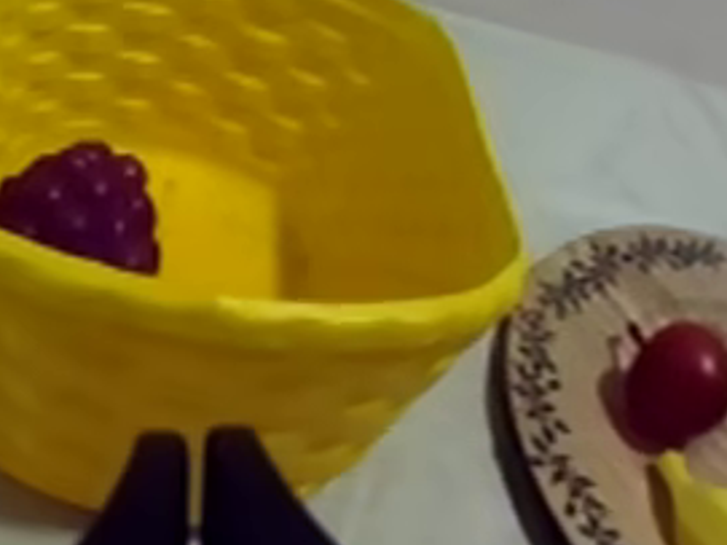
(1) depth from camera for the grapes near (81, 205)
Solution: 358 mm
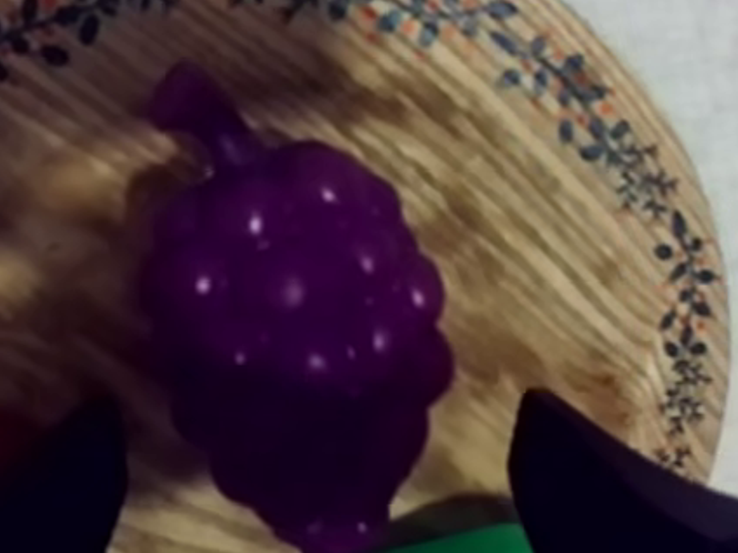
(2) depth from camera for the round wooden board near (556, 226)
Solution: 201 mm
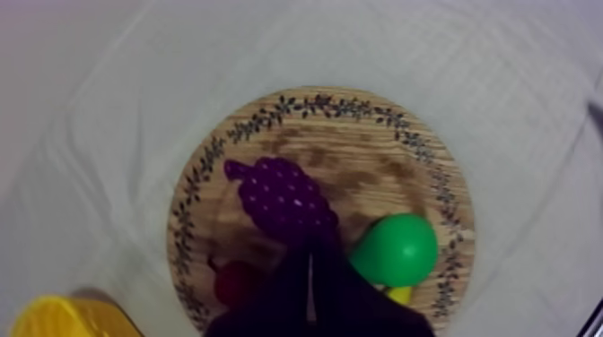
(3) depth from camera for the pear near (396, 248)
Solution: 283 mm
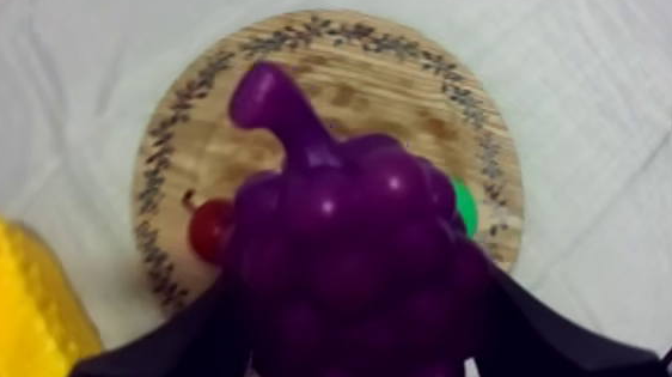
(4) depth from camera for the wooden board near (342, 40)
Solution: 383 mm
